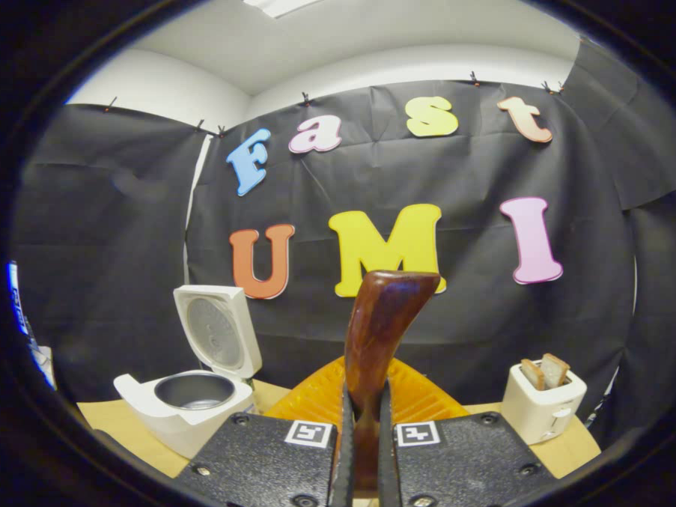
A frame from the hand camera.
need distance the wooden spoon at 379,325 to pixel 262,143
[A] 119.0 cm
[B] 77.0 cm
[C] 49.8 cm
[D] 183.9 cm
[A] 119.0 cm

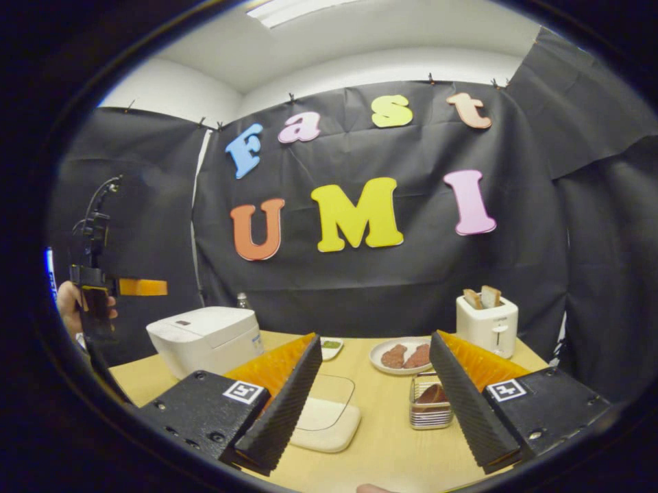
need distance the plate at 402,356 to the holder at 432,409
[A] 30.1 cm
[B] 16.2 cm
[A] 30.1 cm

